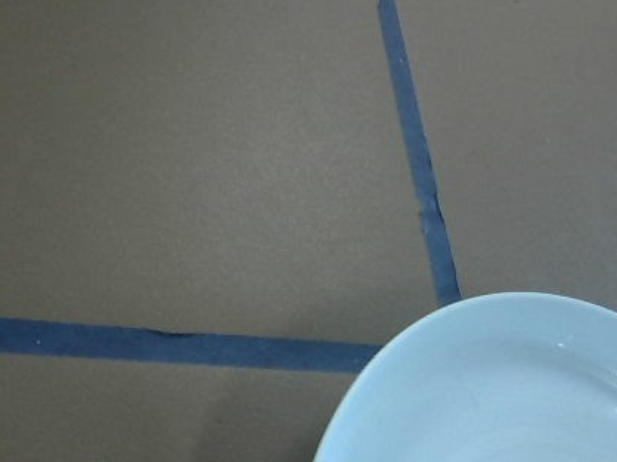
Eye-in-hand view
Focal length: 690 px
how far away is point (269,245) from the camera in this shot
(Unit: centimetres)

22.1

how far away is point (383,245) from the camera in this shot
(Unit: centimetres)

23.8

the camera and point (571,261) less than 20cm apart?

No.

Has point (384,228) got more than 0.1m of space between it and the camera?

Yes.

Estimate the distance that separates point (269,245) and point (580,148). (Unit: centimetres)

15.6

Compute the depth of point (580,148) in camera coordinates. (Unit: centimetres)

30.3

